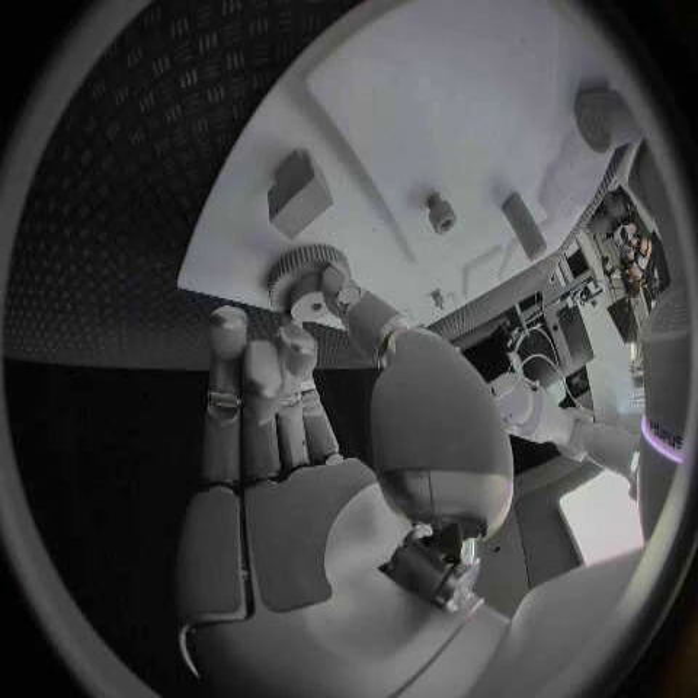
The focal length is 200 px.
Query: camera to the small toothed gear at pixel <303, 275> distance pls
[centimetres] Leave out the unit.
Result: 12
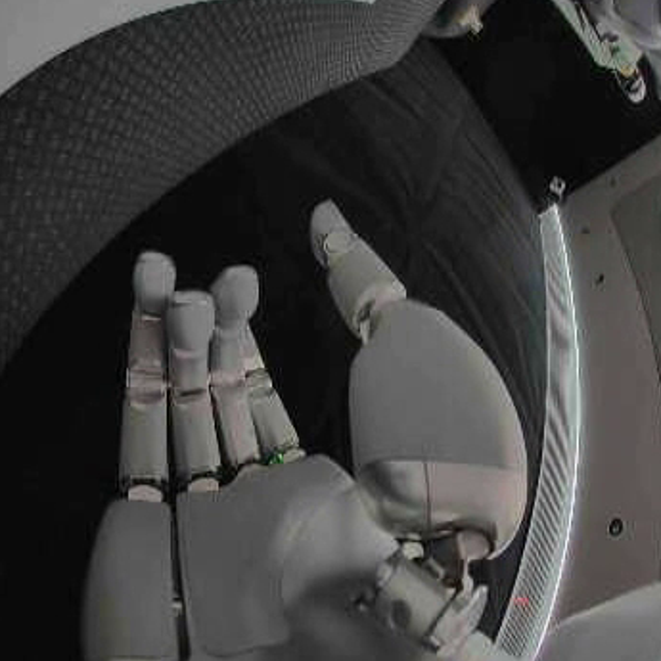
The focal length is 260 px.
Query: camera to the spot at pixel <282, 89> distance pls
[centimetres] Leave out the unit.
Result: 25
